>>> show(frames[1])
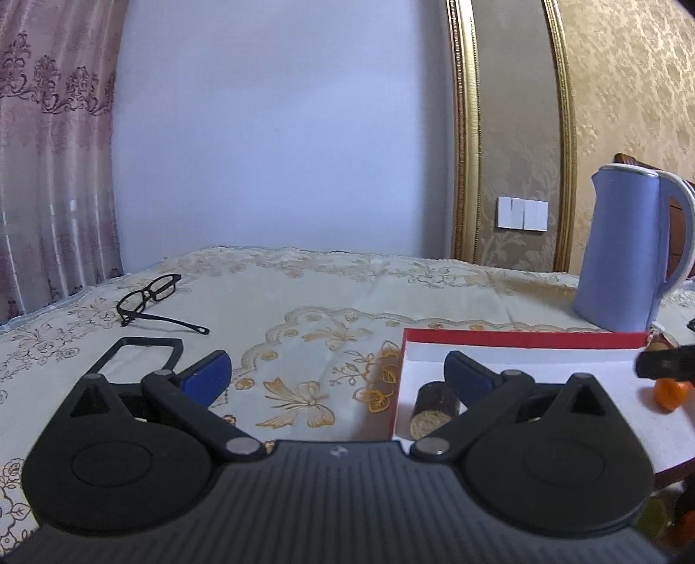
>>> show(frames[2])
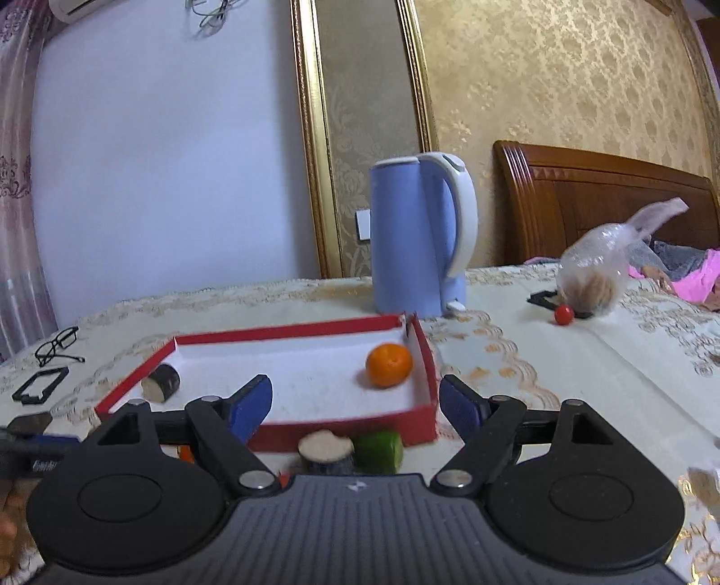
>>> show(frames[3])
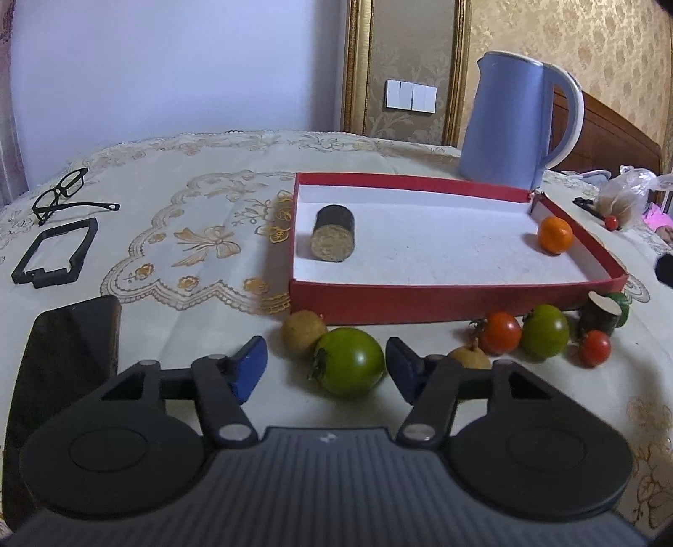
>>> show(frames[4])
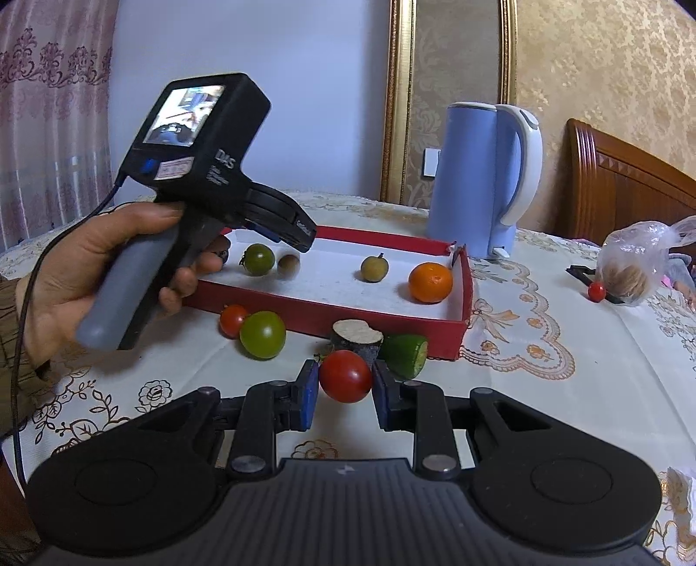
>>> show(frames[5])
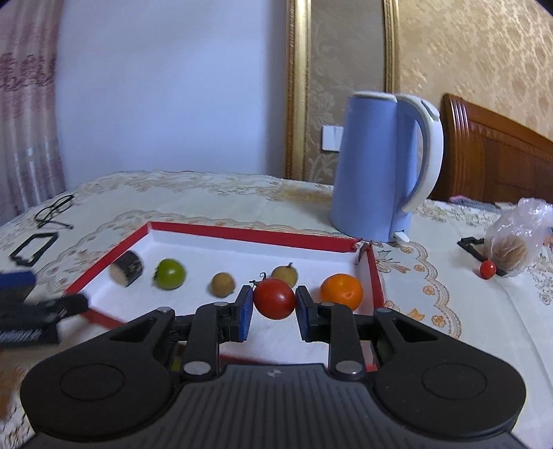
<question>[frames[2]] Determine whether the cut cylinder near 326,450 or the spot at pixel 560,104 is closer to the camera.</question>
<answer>the cut cylinder near 326,450</answer>
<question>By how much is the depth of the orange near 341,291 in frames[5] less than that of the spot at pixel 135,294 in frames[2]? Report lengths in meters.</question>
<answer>0.838 meters</answer>
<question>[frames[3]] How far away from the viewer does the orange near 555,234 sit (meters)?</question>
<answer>about 0.270 meters</answer>
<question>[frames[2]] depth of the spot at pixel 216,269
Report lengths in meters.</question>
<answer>about 1.096 meters</answer>
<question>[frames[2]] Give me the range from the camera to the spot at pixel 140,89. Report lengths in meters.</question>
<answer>about 0.873 meters</answer>
